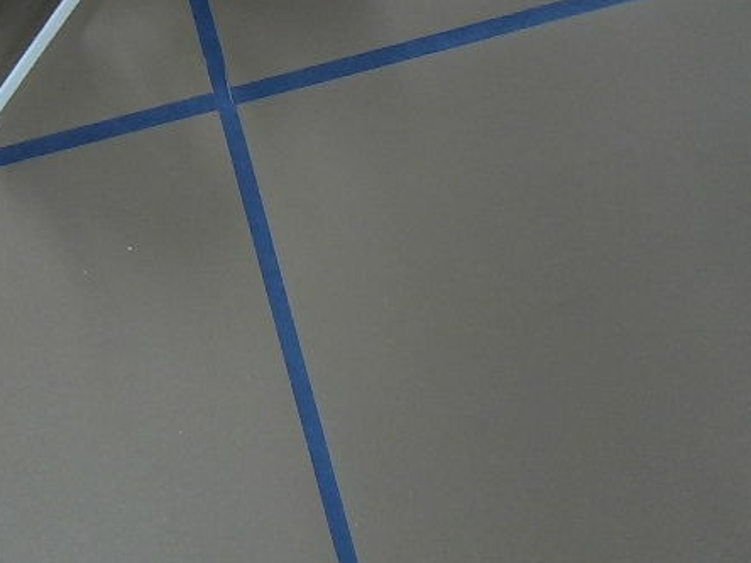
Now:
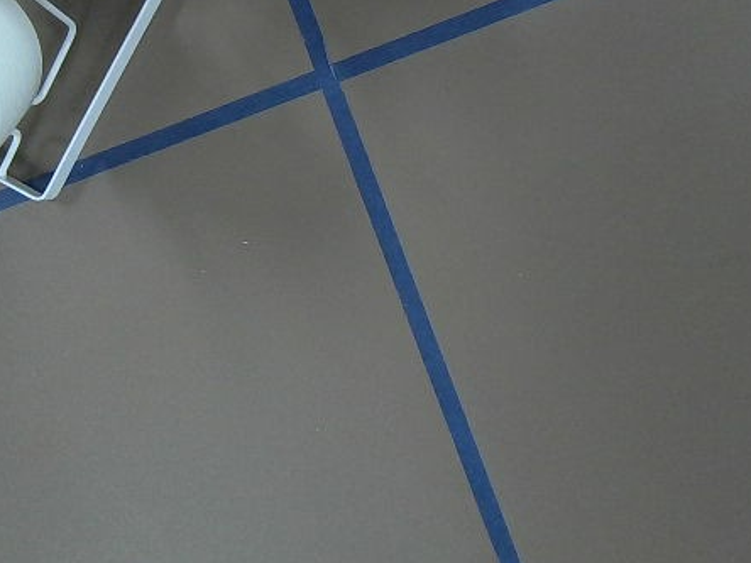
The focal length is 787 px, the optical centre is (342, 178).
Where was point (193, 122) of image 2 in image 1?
[91, 129]
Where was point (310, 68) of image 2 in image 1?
[209, 89]
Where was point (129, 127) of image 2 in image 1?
[27, 128]
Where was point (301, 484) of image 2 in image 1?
[161, 485]
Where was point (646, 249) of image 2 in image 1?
[503, 288]
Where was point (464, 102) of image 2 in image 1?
[350, 136]
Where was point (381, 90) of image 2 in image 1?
[274, 117]
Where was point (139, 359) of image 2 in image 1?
[14, 353]
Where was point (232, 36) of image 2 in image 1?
[137, 51]
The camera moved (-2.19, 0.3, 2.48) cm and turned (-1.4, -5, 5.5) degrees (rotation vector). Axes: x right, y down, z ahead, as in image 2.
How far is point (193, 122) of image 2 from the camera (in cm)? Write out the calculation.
Match in image 1: (91, 129)
Lens distortion: small
Corrected for the turn = (91, 129) rotated by (1.4, 5, -5.5) degrees = (160, 132)
Shift in x = 160 - 193 = -33 px
Pixels from centre = 160 - 342 = -182 px
Depth = (focal length * move right - pixels from centre * move ahead) / shift = (787 * (-2.19) - (-182) * 2.48) / (-33) = (-1723.53 - (-451.36)) / (-33) = -1272.17 / (-33) = 38.6 cm
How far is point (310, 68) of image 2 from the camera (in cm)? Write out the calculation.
Match in image 1: (209, 89)
Lens distortion: small
Corrected for the turn = (209, 89) rotated by (1.4, 5, -5.5) degrees = (270, 80)
Shift in x = 270 - 310 = -40 px
Pixels from centre = 270 - 342 = -72 px
Depth = (focal length * move right - pixels from centre * move ahead) / shift = (787 * (-2.19) - (-72) * 2.48) / (-40) = (-1723.53 - (-178.56)) / (-40) = -1544.97 / (-40) = 38.6 cm
